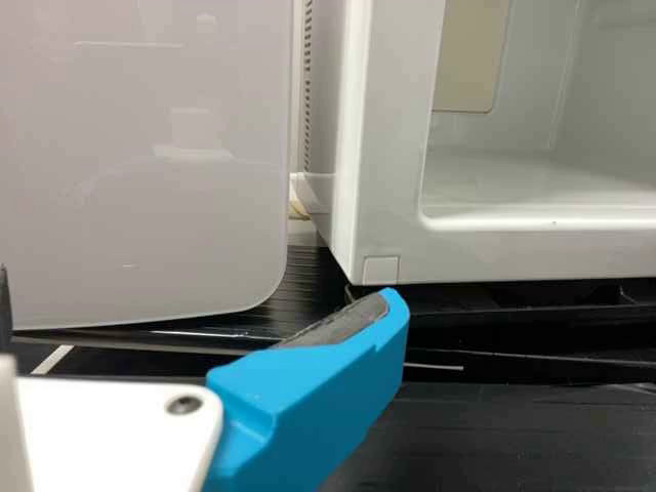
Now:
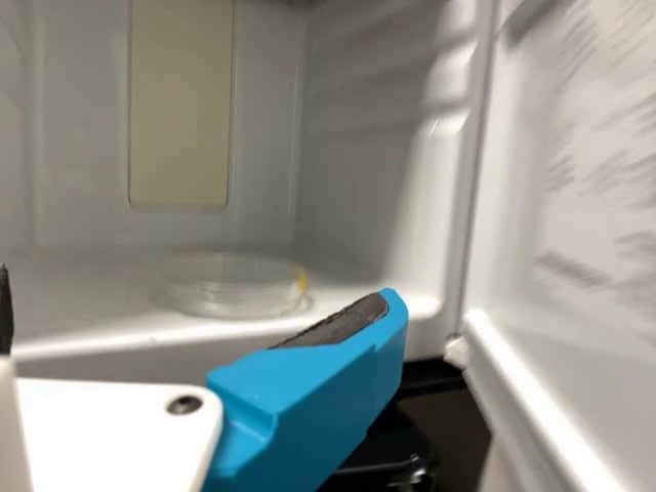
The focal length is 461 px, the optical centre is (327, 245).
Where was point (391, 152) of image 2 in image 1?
out of view
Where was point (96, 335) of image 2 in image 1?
[478, 211]
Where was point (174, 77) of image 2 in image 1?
out of view
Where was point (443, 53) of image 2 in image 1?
out of view
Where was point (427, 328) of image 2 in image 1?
out of view
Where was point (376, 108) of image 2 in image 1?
out of view
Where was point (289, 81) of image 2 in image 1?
out of view
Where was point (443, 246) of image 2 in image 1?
out of view
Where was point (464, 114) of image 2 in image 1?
out of view
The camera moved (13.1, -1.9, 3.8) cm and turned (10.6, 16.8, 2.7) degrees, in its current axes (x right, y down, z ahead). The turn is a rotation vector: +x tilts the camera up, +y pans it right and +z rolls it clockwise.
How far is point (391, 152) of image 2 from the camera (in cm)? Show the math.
Match in image 1: out of view, so can't triangulate
Depth ~ 37.3 cm
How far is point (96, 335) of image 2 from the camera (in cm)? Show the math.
Match in image 1: (478, 211)
Lens distortion: small
Corrected for the turn = (478, 211) rotated by (-10.6, -16.8, -2.7) degrees = (338, 293)
Parallax in x = 338 - 96 = 242 px
Pixels from centre = 338 - 327 = 11 px
Depth = (focal length * move right - pixels from centre * move ahead) / parallax = (461 * 13.1 - 11 * 3.8) / 242 = (6039.1 - 41.8) / 242 = 5997.3 / 242 = 24.8 cm
